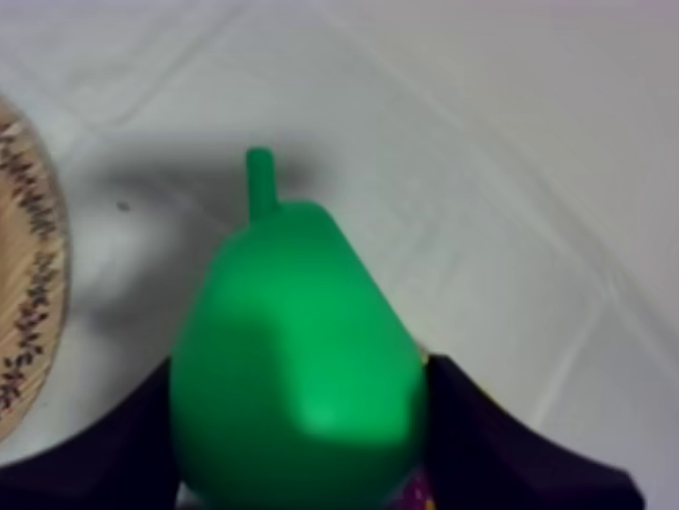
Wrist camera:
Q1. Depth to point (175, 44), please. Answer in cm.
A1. Its depth is about 36 cm.

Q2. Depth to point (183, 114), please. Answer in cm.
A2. Looks like 36 cm.

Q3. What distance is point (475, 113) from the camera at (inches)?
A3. Looks like 17 in.

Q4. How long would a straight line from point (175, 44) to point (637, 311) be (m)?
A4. ~0.51 m

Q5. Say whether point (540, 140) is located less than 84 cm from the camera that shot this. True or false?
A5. True.

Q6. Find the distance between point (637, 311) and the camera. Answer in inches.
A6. It's 19 in away.

